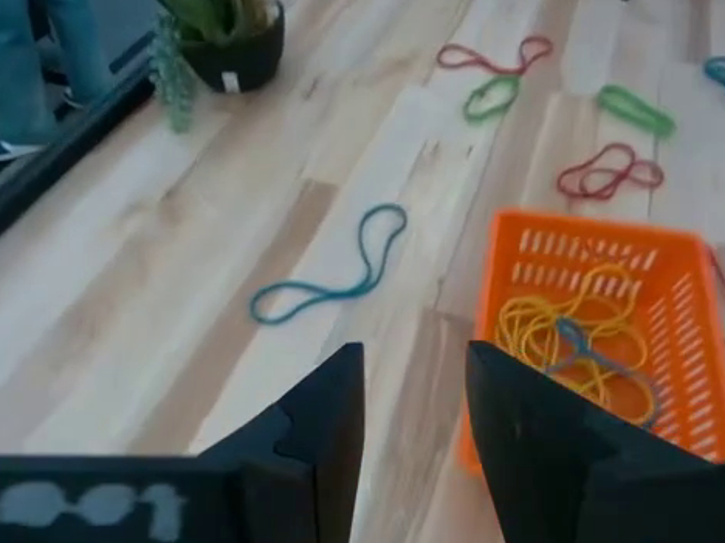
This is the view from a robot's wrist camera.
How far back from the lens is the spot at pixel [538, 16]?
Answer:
531 millimetres.
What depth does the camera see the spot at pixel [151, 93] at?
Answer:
483 millimetres.
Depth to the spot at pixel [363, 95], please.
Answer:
463 millimetres.
